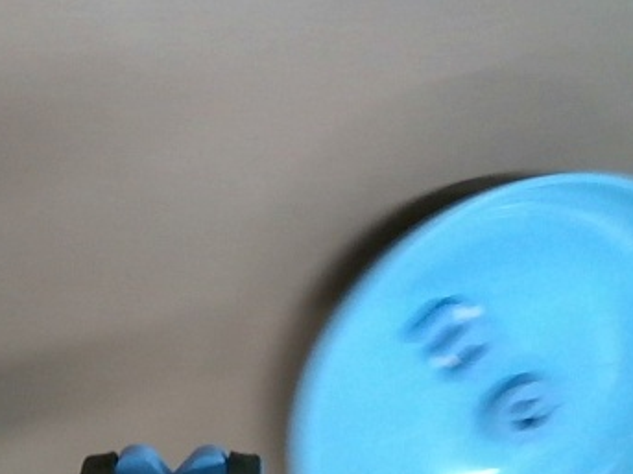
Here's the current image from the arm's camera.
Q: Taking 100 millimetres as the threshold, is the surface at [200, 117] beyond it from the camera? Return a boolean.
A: True
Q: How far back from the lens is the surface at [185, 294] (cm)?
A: ~26.1 centimetres.
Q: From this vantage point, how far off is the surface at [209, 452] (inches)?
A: ~6.0 inches.
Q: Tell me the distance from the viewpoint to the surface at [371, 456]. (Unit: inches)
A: ~11.8 inches.
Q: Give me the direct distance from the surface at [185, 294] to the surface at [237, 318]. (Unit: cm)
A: ~2.3 centimetres.
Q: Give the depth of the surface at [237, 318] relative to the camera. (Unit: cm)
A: ~27.0 centimetres.
